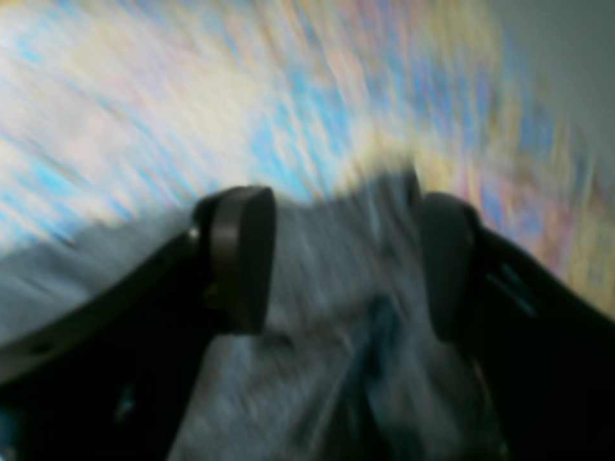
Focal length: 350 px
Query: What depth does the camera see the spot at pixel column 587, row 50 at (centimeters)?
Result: 28.7 cm
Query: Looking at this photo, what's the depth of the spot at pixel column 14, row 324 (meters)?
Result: 0.235 m
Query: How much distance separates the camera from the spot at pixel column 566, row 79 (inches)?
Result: 10.9 in
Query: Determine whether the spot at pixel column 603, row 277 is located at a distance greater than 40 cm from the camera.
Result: No
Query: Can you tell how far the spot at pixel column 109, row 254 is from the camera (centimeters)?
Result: 24.6 cm
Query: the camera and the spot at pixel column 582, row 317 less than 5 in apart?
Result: Yes
